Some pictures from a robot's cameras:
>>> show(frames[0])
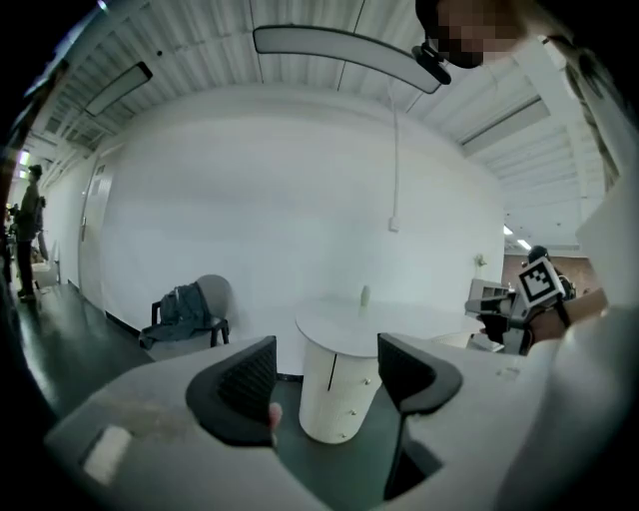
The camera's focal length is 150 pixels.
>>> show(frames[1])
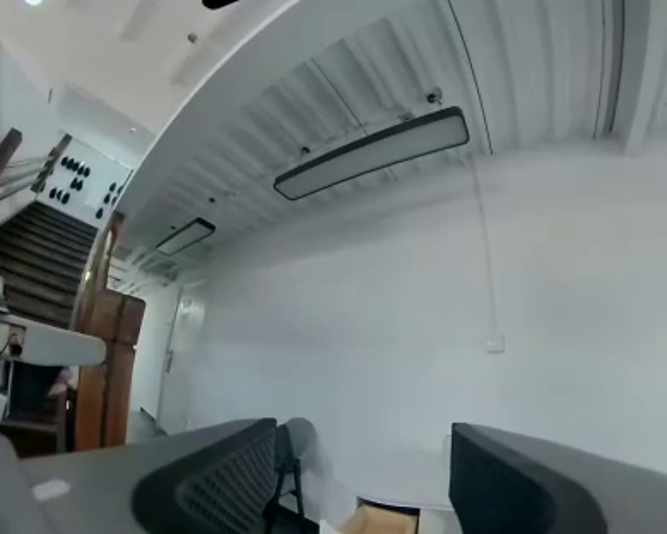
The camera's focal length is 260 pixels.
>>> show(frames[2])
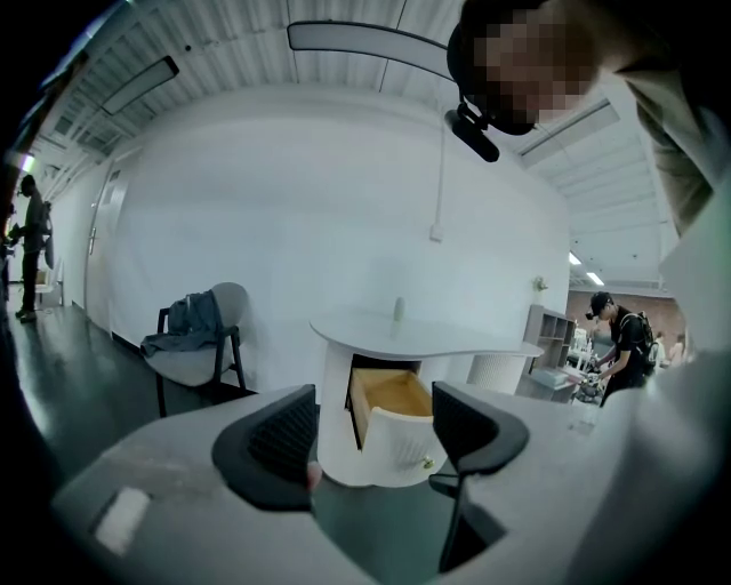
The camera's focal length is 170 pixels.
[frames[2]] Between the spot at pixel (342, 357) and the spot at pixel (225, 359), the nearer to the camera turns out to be the spot at pixel (342, 357).
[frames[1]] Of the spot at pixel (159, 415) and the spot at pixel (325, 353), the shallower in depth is the spot at pixel (325, 353).
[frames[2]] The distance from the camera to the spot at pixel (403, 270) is 40.4 inches.
